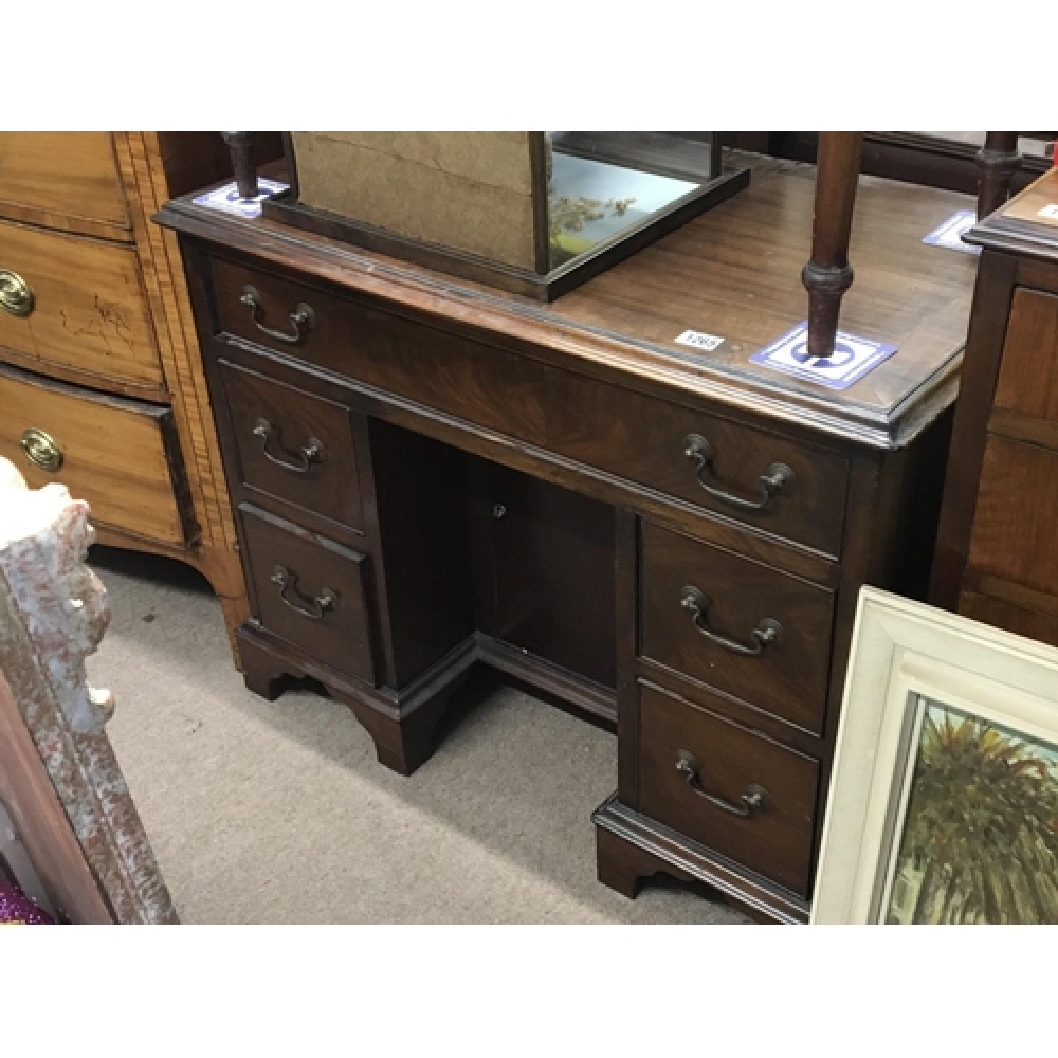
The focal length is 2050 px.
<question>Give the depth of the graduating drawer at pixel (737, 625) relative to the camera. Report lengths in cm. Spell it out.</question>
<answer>Two hundred thirty-seven centimetres</answer>
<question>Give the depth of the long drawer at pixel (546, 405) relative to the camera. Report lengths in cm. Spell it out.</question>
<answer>Two hundred thirty-eight centimetres</answer>
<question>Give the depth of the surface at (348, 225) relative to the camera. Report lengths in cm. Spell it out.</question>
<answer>Two hundred fifty-one centimetres</answer>
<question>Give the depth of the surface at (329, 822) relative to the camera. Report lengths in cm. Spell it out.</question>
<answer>Two hundred eighty-six centimetres</answer>
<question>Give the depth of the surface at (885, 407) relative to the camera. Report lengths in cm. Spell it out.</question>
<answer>Two hundred eleven centimetres</answer>
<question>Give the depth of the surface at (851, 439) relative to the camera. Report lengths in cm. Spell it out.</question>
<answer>Two hundred eleven centimetres</answer>
